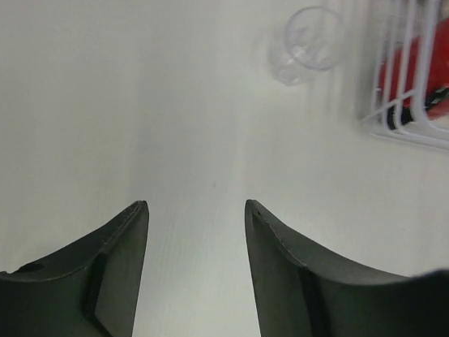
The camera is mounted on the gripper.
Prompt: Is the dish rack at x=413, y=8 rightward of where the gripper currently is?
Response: yep

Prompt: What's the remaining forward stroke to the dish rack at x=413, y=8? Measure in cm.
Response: 31.7

